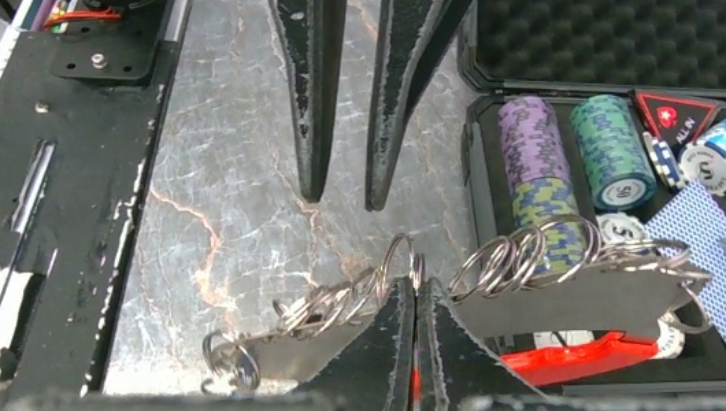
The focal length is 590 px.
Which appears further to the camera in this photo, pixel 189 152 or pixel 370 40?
pixel 370 40

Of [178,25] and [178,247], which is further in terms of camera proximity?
[178,25]

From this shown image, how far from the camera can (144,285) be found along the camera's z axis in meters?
0.375

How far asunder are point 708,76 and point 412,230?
252 mm

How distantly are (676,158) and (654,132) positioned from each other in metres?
0.023

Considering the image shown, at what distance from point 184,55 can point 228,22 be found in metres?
0.049

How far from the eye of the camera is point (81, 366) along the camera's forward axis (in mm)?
347

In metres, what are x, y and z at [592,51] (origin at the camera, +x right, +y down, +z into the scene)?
(0.167, -0.112, 0.419)

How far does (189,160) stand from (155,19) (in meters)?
0.139

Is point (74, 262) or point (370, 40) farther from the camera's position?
point (370, 40)

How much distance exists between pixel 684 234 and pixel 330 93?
0.256 metres

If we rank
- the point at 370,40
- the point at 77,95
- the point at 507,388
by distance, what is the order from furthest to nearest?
the point at 370,40 > the point at 77,95 > the point at 507,388

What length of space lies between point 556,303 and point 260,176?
0.300 meters

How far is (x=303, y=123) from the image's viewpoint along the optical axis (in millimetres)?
150

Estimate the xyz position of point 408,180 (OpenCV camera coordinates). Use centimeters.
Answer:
(3.4, -1.8, 42.4)

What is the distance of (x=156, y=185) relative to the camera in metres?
0.416

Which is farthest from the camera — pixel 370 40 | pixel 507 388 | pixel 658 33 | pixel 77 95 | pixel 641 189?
pixel 370 40

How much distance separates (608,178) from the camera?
34.5 centimetres

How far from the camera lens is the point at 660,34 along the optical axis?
42.0 cm

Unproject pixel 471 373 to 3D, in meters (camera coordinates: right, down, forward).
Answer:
(0.016, 0.025, 0.085)

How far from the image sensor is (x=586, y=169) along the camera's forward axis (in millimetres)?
360

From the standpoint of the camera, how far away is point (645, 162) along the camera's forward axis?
1.137 feet

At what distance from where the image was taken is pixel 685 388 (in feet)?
0.925
